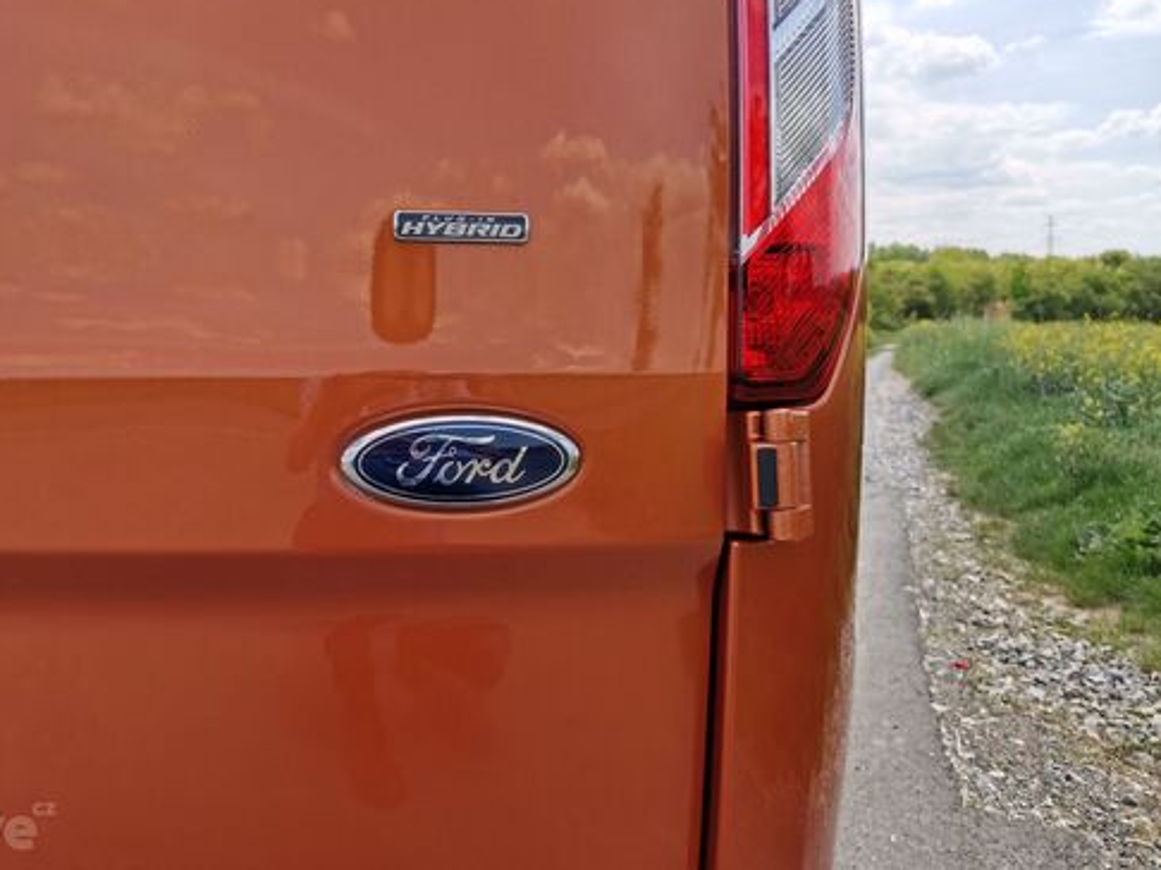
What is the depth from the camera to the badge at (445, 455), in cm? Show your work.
Opposite edges: (339, 461), (580, 461)
Physical size across the line of sight ≈ 15.3 cm
Size in the image = 580 - 339 = 241 px
Focal length ≈ 980 px
Distance = focal length · physical size / size in the image = 980 · 15.3 / 241 = 62.2 cm
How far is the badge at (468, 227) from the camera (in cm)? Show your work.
Opposite edges: (392, 226), (529, 229)
Physical size across the line of sight ≈ 8.8 cm
Size in the image = √((529 - 392)² + (229 - 226)²) = 137 px
Distance = focal length · physical size / size in the image = 980 · 8.8 / 137 = 62.9 cm
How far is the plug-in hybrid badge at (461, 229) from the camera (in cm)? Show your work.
Opposite edges: (392, 226), (529, 229)
Physical size across the line of sight ≈ 8.8 cm
Size in the image = √((529 - 392)² + (229 - 226)²) = 137 px
Distance = focal length · physical size / size in the image = 980 · 8.8 / 137 = 62.9 cm
